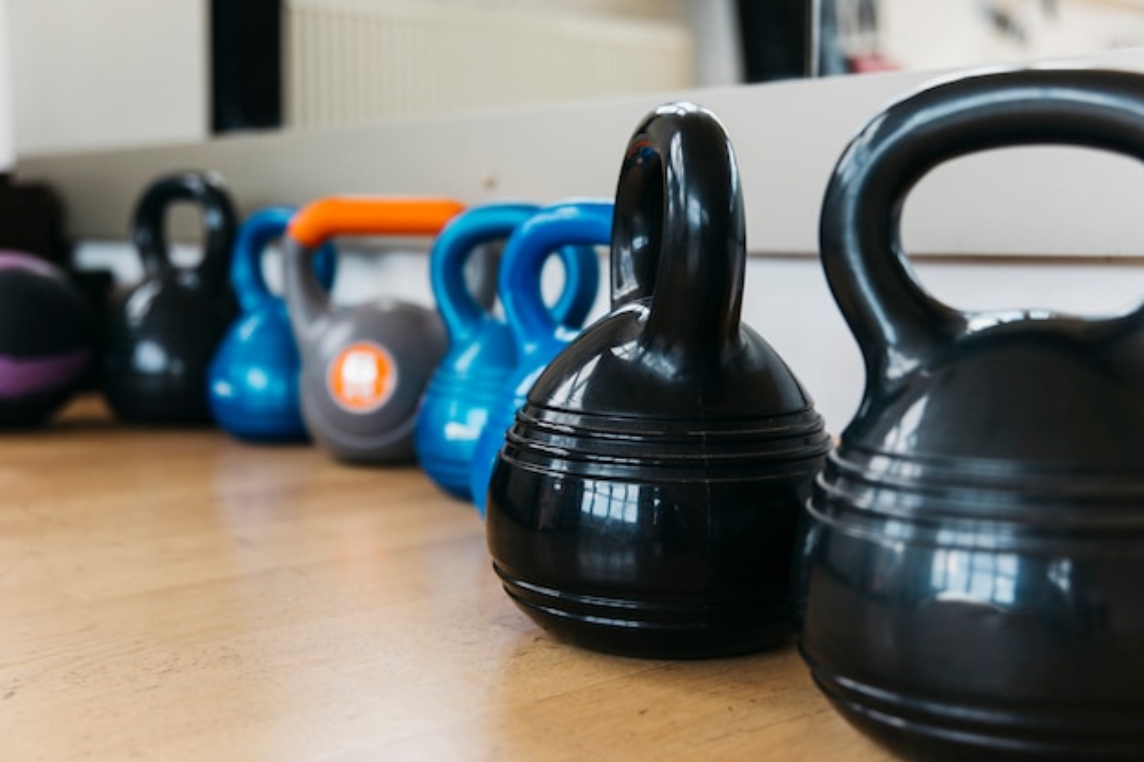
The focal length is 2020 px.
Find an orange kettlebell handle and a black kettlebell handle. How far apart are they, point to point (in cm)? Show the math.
Orange kettlebell handle: at (370, 218), depth ~ 163.3 cm
Black kettlebell handle: at (680, 229), depth ~ 105.2 cm
Offset in the image plane ~ 22.6 cm
Depth offset = 163.3 - 105.2 = 58.1 cm
Total distance = sqrt(offset in the image plane**2 + depth offset**2) = sqrt(22.6**2 + 58.1**2) = 62.3 cm
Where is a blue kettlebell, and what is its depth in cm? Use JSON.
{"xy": [532, 315], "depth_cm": 136.6}
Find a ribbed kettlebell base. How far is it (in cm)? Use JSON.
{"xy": [651, 529], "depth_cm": 105.2}
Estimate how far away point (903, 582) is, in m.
0.91
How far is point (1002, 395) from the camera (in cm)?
91.3
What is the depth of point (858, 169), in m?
0.96
